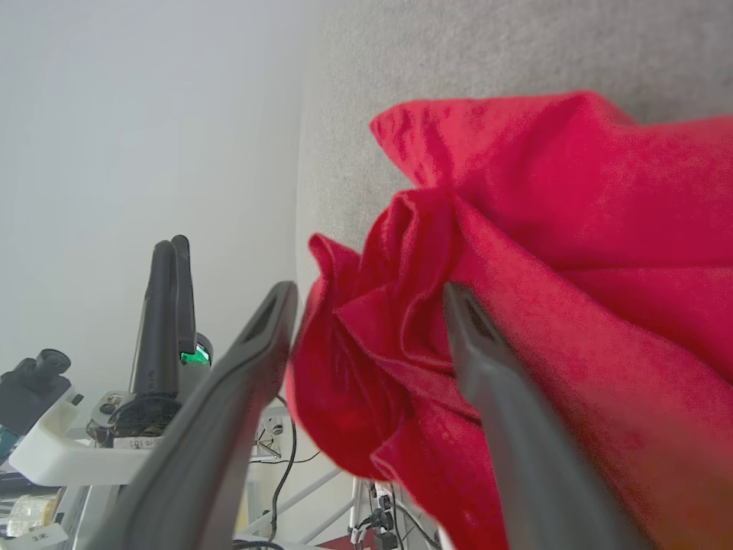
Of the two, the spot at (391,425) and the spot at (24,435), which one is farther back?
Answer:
spot at (24,435)
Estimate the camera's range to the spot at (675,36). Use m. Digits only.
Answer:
0.079
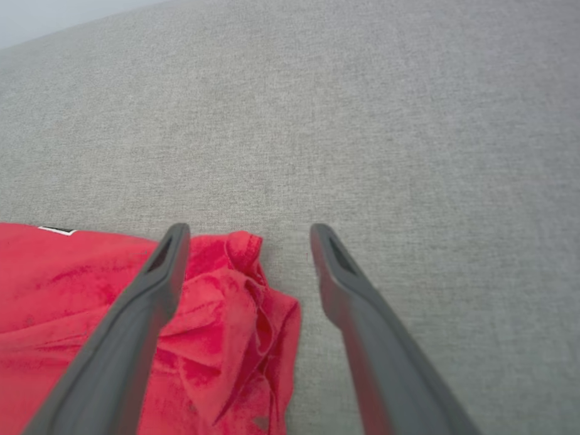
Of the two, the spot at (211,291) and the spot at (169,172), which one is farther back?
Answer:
spot at (169,172)
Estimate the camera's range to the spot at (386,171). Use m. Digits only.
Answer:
0.190
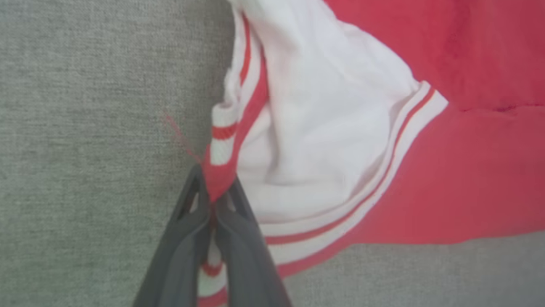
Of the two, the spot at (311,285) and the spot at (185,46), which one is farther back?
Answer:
spot at (311,285)
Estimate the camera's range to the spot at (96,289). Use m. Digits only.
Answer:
0.111
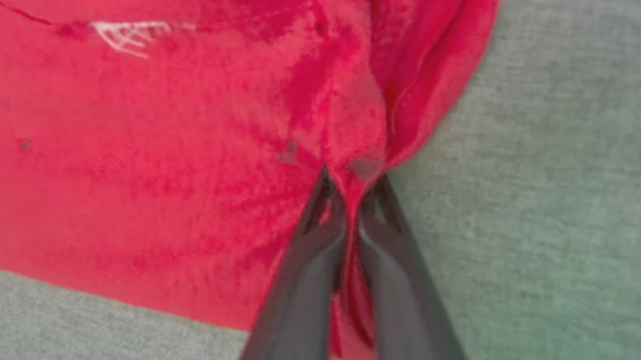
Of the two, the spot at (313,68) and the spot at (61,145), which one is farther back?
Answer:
spot at (61,145)
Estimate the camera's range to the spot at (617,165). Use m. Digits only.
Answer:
0.078
